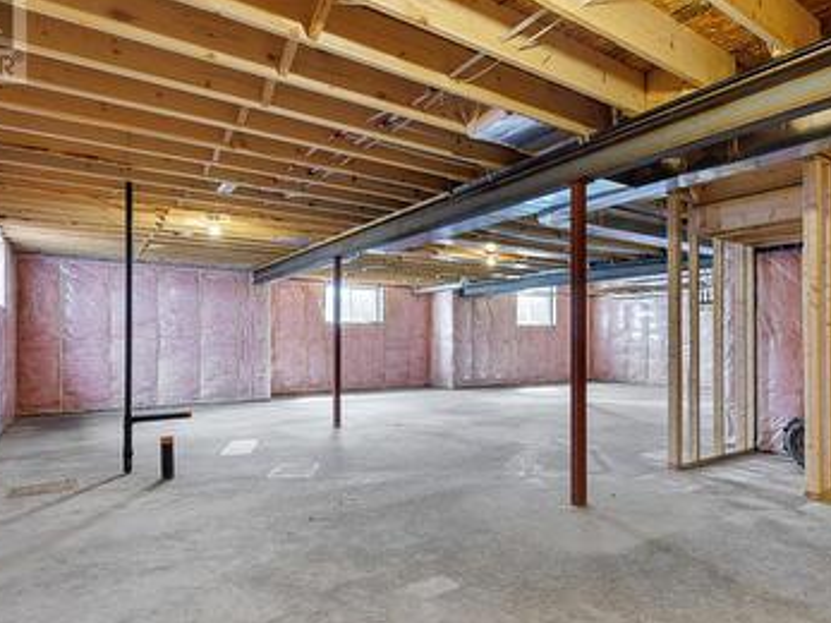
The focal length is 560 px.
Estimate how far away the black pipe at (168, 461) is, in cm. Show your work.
Opposite edges: (167, 435), (167, 481)
Physical size ≈ 36.3 cm
Size in the image = 481 - 435 = 46 px
Depth = focal length × physical size / size in the image = 560 × 36.3 / 46 = 441.9 cm
